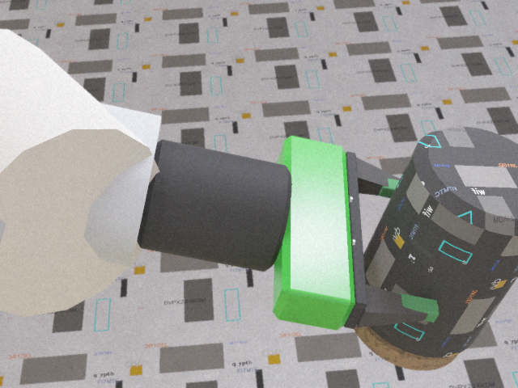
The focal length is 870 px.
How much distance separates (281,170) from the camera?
473mm

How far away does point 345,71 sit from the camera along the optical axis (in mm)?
2383

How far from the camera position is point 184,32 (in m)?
2.56

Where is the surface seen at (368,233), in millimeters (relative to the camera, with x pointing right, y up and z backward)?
(239, -86, -1907)

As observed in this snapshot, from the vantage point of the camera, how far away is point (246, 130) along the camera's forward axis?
7.206ft

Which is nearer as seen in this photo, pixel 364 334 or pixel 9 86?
pixel 9 86

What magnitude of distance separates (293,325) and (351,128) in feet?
2.14

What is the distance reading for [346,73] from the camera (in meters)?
2.37

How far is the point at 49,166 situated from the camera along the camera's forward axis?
40.4 cm

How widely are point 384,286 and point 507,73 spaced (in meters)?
1.99

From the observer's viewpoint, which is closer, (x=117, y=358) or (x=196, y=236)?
(x=196, y=236)

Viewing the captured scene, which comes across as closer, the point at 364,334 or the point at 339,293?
the point at 339,293

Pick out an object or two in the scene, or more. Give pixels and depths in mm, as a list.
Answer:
- jar (446, 244): 446 mm

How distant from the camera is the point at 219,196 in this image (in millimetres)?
453

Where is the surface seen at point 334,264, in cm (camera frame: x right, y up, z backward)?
(3.9, -3.7, -45.6)

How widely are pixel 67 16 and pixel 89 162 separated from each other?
2.35m

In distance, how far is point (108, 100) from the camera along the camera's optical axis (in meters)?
2.31

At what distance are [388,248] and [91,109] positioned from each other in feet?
0.58
